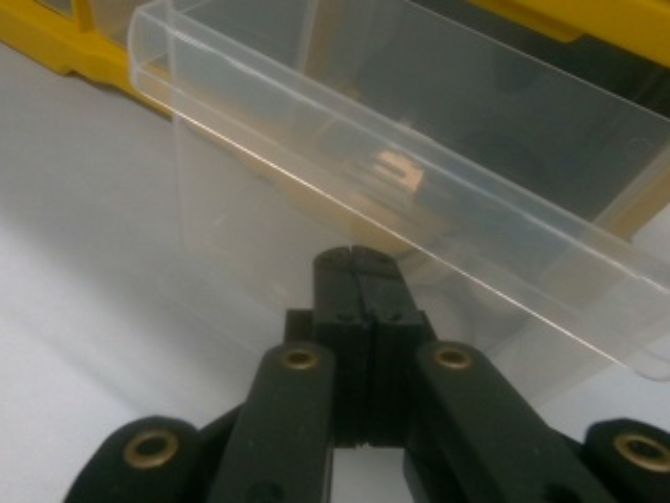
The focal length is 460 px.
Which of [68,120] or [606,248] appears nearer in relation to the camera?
[606,248]

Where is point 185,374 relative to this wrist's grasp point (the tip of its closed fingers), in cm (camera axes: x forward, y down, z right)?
(3.7, 3.3, -5.3)

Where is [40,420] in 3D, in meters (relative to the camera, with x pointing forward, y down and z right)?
(0.130, 0.051, -0.088)

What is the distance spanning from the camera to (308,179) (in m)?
0.086

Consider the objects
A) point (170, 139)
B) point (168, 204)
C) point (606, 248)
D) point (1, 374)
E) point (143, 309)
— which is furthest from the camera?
point (170, 139)

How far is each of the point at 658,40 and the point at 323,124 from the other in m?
0.098

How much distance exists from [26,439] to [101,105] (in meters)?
0.161

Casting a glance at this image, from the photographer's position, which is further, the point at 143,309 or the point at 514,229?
the point at 143,309

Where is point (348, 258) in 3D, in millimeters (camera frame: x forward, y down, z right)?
(99, 2, 3)

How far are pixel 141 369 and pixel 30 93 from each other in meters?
0.160

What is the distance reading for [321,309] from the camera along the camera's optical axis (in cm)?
8.1

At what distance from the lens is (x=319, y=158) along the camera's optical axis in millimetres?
81

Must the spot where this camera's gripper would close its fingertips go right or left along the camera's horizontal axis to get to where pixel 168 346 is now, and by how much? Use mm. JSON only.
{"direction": "left", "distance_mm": 60}

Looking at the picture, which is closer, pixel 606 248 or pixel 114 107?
pixel 606 248

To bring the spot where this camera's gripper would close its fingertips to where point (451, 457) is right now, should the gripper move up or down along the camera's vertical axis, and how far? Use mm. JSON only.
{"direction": "down", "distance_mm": 17}

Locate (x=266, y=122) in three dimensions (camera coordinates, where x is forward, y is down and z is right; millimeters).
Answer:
(81, -23, -12)

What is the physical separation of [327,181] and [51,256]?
0.435 feet

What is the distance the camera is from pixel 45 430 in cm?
12.9

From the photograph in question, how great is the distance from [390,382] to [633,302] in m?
0.038

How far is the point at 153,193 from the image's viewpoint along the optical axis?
194 mm

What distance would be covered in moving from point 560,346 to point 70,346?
0.471 ft

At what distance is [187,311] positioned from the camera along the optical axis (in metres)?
0.164

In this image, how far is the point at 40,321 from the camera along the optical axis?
14.8 centimetres

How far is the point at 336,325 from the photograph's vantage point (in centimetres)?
7.7

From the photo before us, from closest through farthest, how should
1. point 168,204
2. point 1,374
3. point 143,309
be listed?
point 1,374 < point 143,309 < point 168,204

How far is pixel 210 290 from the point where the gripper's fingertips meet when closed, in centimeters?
7.8

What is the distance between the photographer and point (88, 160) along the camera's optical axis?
0.646 feet
